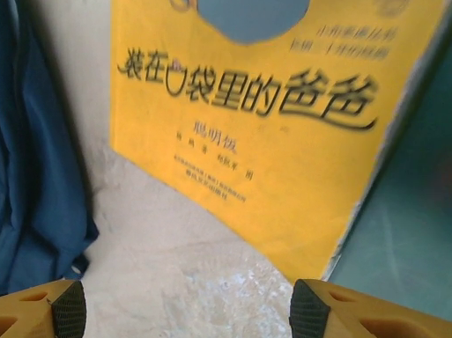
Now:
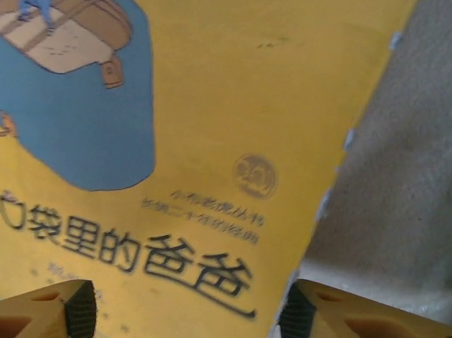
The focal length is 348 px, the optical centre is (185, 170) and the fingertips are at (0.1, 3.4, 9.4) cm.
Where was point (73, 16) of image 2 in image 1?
out of view
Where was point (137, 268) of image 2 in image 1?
[273, 110]
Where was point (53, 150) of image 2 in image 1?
[223, 15]
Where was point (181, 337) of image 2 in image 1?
[301, 170]
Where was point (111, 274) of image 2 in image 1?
[249, 121]
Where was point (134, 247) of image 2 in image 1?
[274, 90]
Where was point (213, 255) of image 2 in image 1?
[344, 80]
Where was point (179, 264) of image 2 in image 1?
[311, 97]
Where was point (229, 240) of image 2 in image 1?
[361, 61]
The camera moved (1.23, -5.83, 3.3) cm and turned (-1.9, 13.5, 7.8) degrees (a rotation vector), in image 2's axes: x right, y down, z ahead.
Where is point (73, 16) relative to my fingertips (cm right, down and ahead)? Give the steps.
In image 1: out of view, so can't triangulate
Estimated depth ≈ 7.5 cm
Right of the camera = (x − centre x) × depth ÷ focal length = (73 − 185) × 7.5 ÷ 348 = -2.4 cm
Down from the camera = (y − centre y) × depth ÷ focal length = (16 − 170) × 7.5 ÷ 348 = -3.3 cm
Offset = (right, down, depth) − fingertips = (-2.4, -3.3, 7.5) − (0.1, 3.4, 9.4) = (-2.5, -6.7, -1.9) cm
Between the fingers? no
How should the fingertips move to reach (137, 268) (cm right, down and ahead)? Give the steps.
In image 1: (273, 110)
Lens distortion: small
Corrected for the turn = (273, 110) rotated by (1.9, -13.5, -7.8) degrees = (180, 94)
Disparity in y = 94 − 268 = -174 px
Pixels from centre = 94 − 170 = -76 px
Depth = (focal length × move down − pixels from centre × move ahead) ÷ disparity = (348 × (-5.83) − (-76) × 3.3) ÷ (-174) = (-2028.84 − (-250.8)) ÷ (-174) = -1778.04 ÷ (-174) = 10.2 cm
Right of the camera = (x − centre x) × depth ÷ focal length = (137 − 185) × 10.2 ÷ 348 = -1.4 cm
Down from the camera = (y − centre y) × depth ÷ focal length = (268 − 170) × 10.2 ÷ 348 = 2.9 cm
Offset = (right, down, depth) − fingertips = (-1.4, 2.9, 10.2) − (0.1, 3.4, 9.4) = (-1.5, -0.5, 0.8) cm
Between the fingers? maybe
